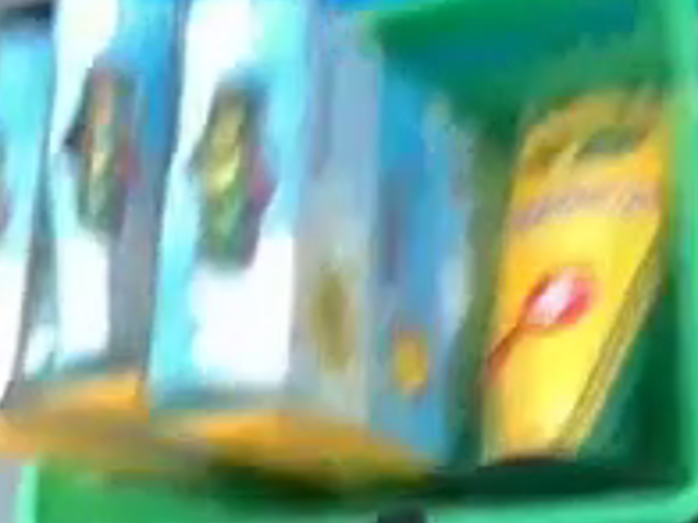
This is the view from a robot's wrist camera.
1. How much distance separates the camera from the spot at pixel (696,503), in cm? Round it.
Around 17 cm
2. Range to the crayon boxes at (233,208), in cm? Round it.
Around 18 cm
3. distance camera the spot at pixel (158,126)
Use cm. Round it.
Around 20 cm
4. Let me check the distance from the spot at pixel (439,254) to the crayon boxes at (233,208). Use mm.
Around 50 mm
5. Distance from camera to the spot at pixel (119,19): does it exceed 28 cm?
No
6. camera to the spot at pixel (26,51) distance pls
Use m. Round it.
Around 0.21 m
